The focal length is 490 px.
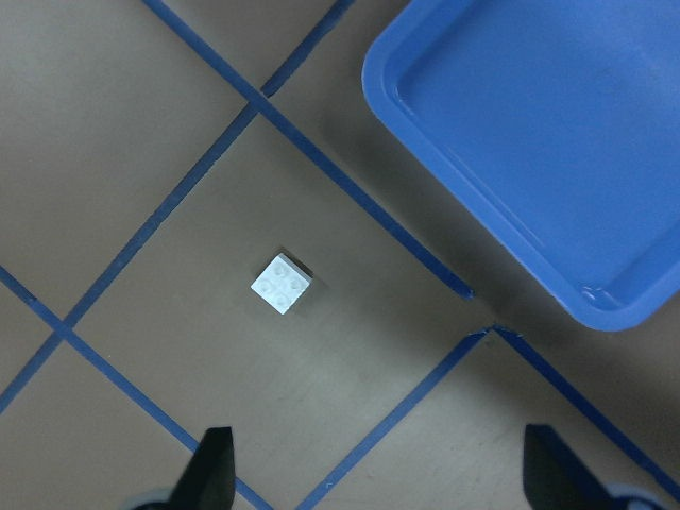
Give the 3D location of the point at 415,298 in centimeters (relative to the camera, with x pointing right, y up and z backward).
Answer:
(5.5, -3.3, -37.6)

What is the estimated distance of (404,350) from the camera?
1.251 ft

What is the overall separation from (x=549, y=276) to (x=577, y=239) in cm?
4.9

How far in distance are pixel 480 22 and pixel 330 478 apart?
14.37 inches

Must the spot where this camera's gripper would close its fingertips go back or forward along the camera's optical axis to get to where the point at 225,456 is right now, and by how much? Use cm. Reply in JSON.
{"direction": "back", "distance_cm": 2.5}

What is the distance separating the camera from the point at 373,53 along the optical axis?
324mm

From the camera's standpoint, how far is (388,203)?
36.9cm

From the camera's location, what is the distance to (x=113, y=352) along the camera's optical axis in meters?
0.394

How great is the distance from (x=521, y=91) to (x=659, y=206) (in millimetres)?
131

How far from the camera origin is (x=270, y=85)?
363mm

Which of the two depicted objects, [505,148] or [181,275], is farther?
[181,275]

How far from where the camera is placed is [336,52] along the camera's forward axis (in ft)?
1.173

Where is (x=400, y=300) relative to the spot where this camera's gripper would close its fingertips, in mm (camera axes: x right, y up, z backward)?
(31, 23, -217)

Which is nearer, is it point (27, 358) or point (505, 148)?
point (505, 148)

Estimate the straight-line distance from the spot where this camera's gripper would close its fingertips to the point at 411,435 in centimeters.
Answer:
24.7

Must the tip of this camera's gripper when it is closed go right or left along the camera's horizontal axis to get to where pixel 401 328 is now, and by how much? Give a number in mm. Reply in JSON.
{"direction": "right", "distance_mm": 32}

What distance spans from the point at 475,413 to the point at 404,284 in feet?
0.384

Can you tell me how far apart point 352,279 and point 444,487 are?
183mm

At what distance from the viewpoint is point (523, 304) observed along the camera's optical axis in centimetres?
37.2

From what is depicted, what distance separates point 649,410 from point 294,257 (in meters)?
0.297

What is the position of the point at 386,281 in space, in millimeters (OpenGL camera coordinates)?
(32, -20, -376)

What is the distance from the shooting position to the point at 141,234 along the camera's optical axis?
381 millimetres

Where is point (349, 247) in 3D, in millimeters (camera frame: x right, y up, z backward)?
(3, 6, -374)

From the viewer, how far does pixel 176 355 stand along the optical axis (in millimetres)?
392

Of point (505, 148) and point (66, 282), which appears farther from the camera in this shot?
point (66, 282)
